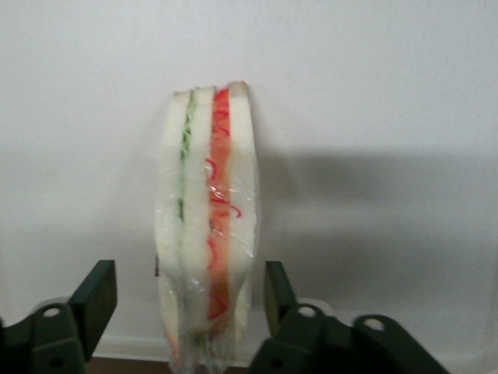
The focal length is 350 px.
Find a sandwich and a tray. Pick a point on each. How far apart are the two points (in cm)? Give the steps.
Sandwich: pixel (208, 221), depth ~ 16.4 cm
Tray: pixel (379, 75), depth ~ 20.8 cm
Gap in the image plane ~ 12.7 cm
Depth gap = 20.8 - 16.4 = 4.4 cm
Distance = sqrt(gap in the image plane**2 + depth gap**2) = sqrt(12.7**2 + 4.4**2) = 13.4 cm
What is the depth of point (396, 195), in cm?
22.1
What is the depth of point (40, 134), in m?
0.239
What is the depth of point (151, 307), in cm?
25.6
